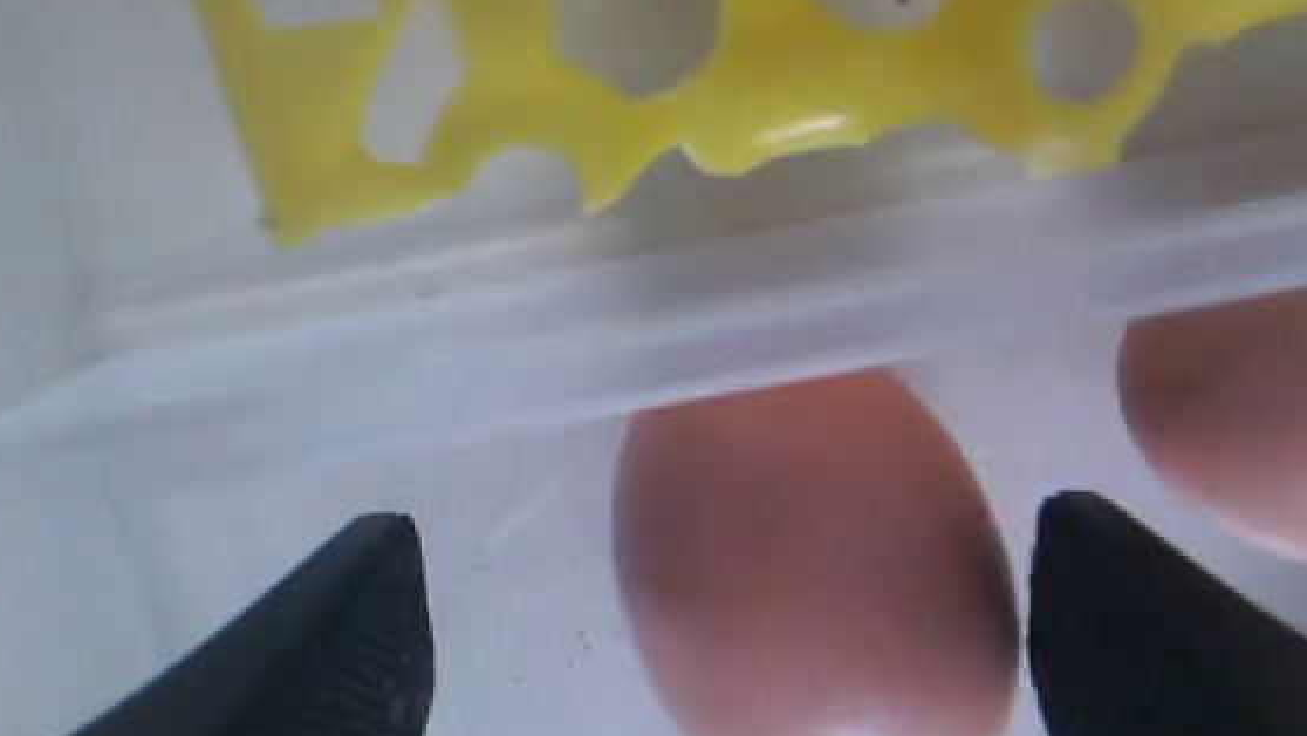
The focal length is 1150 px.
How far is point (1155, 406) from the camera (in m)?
0.121
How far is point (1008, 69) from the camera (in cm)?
10.0
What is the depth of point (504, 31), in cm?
10.8
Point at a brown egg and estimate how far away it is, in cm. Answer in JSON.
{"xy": [816, 575], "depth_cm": 10.7}
